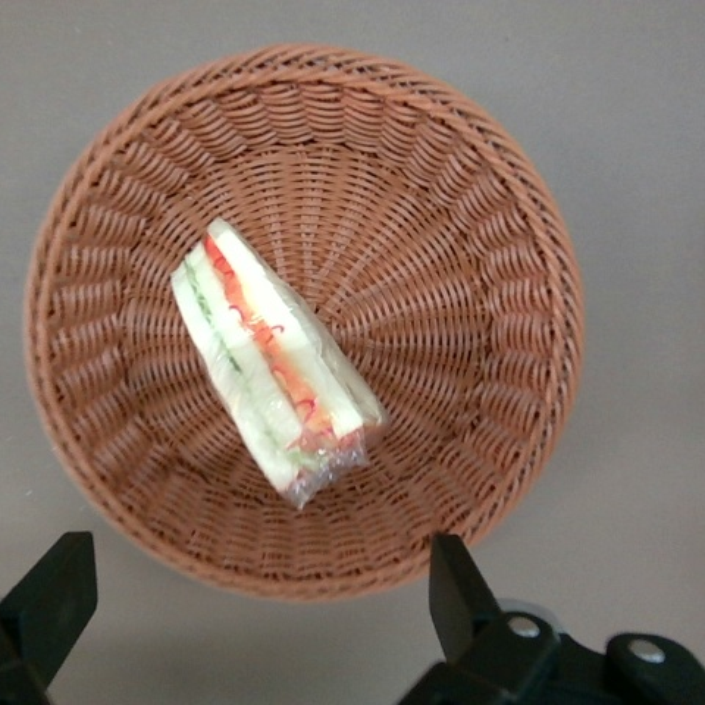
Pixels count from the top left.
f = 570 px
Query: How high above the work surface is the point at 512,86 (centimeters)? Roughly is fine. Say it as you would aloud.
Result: Zero centimetres
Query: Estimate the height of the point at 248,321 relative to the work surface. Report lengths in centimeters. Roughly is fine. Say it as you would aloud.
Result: Seven centimetres
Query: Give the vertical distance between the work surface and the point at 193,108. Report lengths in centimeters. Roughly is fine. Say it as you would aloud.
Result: Five centimetres
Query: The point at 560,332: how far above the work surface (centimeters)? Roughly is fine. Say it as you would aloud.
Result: Six centimetres
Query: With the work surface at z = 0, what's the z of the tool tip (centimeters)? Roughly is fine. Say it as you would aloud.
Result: Twenty centimetres
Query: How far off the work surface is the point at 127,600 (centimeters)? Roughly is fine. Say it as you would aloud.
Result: Zero centimetres
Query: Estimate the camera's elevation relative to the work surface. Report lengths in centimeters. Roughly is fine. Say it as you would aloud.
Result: Thirty-five centimetres
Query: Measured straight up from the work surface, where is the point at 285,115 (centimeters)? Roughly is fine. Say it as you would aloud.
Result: Three centimetres
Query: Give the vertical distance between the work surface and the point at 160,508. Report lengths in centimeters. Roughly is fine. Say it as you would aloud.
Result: Three centimetres
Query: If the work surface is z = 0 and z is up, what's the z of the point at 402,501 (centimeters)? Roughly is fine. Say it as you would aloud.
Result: Two centimetres
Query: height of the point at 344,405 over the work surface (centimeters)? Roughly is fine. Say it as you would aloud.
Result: Ten centimetres
